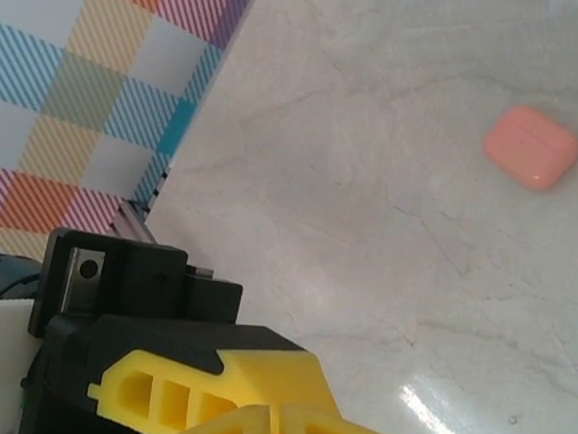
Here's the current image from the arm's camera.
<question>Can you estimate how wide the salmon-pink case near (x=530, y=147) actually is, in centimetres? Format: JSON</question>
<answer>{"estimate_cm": 6}</answer>
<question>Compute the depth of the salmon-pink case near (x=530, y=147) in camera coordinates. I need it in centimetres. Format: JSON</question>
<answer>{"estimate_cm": 35}</answer>
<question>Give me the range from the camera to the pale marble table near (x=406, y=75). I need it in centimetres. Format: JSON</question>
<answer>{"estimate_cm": 46}</answer>
